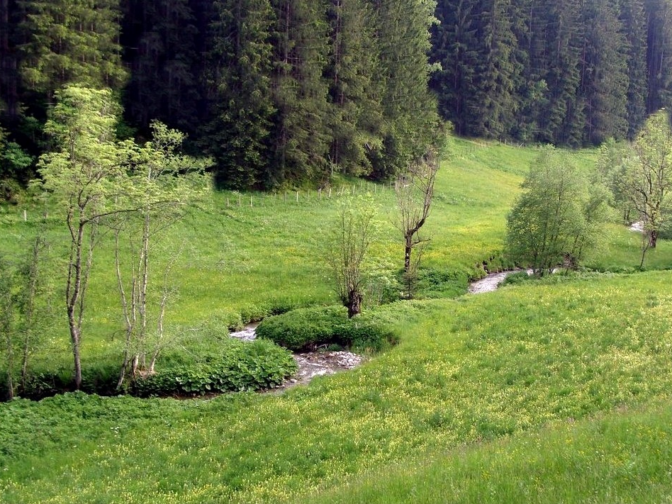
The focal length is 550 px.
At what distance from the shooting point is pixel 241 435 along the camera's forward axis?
635 inches

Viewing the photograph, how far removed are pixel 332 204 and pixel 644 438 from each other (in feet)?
137

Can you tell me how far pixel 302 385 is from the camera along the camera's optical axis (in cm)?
2137

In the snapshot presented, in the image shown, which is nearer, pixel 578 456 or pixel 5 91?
pixel 578 456

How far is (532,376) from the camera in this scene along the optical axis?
18460mm

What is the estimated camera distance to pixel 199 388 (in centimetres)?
2112

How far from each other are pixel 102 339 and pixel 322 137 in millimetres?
32962

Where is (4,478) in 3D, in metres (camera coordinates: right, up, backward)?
(-8.73, -5.96, -14.47)

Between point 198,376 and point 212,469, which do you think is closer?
point 212,469

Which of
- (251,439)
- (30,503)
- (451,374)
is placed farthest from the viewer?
(451,374)

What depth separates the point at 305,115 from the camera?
5071 cm

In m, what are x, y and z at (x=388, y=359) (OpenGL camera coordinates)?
(2.11, -4.31, -21.84)

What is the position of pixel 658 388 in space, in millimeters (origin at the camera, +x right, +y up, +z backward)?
(9408, -3995, -15882)

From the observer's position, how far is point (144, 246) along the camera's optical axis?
21.6m

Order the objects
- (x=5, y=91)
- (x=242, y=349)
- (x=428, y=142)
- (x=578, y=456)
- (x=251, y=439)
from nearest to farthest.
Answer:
(x=578, y=456), (x=251, y=439), (x=242, y=349), (x=5, y=91), (x=428, y=142)

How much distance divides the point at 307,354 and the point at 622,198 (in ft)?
131

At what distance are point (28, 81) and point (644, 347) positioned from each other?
4074 cm

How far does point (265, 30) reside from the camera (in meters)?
49.3

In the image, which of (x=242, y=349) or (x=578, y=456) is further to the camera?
(x=242, y=349)

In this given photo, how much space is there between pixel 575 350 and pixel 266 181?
34.1 m

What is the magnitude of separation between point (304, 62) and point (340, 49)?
8.11 metres

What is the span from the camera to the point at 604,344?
804 inches

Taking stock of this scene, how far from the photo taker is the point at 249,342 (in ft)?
82.3
